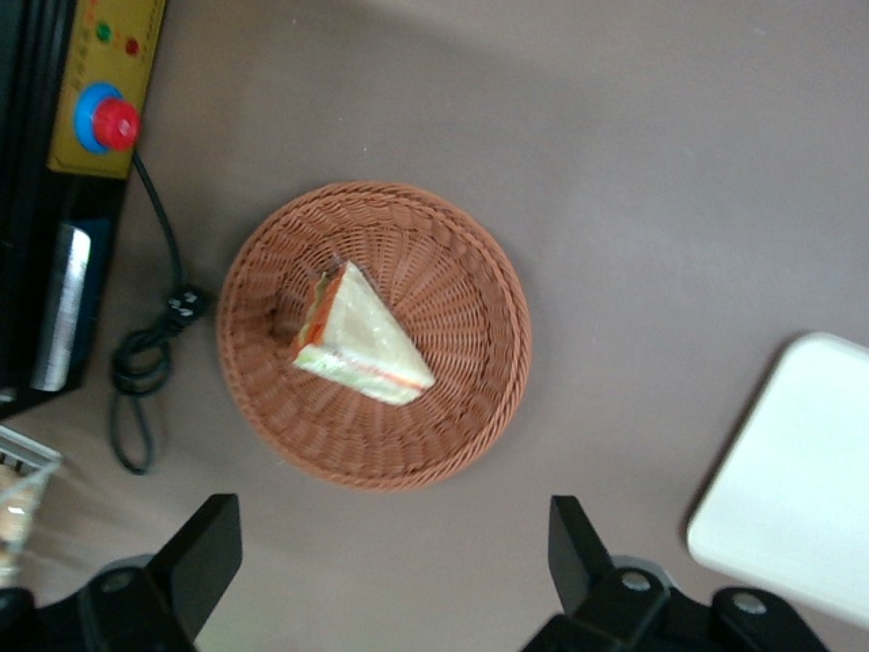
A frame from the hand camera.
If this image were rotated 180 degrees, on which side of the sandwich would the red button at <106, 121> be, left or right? Right
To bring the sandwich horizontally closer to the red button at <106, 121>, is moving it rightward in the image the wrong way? Yes
